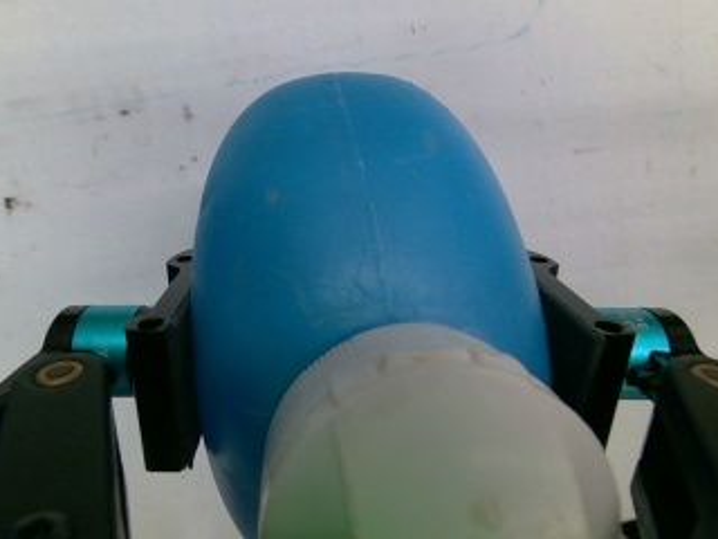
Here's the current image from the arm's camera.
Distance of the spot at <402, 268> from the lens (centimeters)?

7.9 cm.

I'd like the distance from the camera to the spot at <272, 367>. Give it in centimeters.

7.6 cm.

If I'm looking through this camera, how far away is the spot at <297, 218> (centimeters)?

8.0 cm.

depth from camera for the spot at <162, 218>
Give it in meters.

0.250 m.

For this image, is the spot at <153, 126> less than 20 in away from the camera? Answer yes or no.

Yes.

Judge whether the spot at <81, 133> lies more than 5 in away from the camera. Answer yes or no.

Yes.

